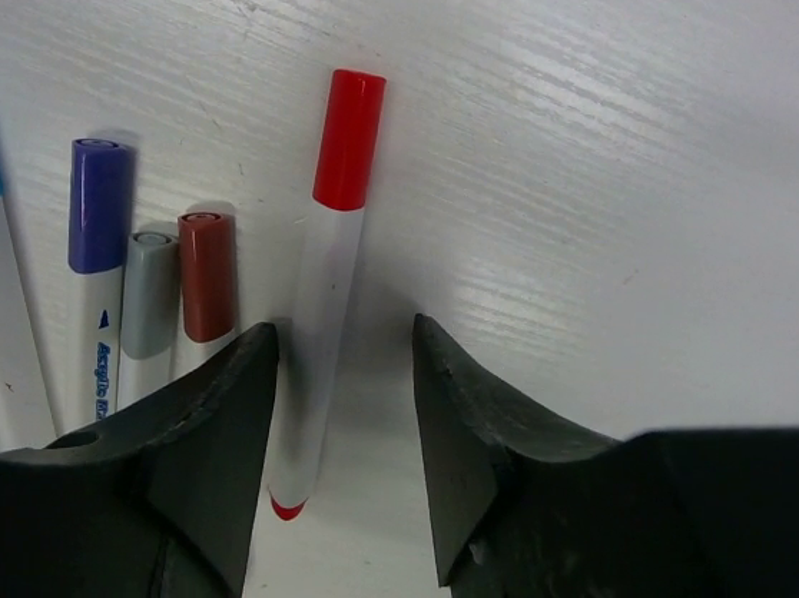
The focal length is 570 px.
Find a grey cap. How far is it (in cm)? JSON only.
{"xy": [152, 265], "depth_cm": 13.8}
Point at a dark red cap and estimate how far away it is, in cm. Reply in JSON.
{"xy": [355, 93], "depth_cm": 12.5}
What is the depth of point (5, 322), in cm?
14.1
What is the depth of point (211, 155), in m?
0.135
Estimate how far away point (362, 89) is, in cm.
12.4
